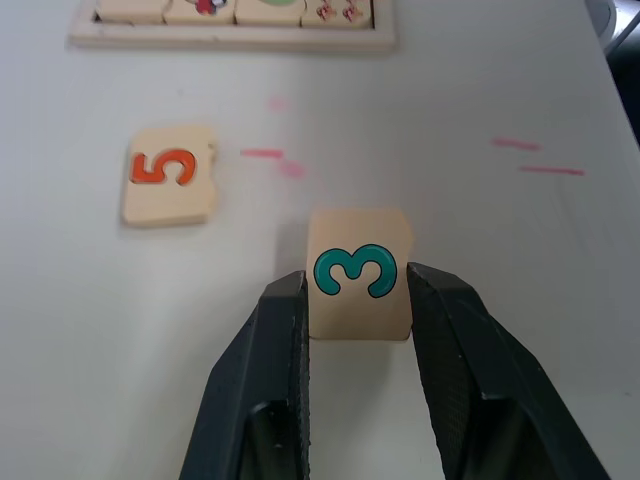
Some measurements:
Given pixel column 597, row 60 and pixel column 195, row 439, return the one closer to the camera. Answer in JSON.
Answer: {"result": "pixel column 195, row 439"}
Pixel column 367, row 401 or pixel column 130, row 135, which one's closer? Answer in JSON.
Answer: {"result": "pixel column 367, row 401"}
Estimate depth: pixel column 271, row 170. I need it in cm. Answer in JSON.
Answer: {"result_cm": 12.8}
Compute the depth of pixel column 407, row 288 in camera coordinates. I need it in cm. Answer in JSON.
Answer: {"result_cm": 10.1}
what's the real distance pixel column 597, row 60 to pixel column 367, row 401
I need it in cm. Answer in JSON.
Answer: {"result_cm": 15.7}
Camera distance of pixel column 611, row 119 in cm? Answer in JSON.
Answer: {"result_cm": 13.9}
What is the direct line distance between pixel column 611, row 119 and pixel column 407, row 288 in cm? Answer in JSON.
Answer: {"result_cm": 10.7}
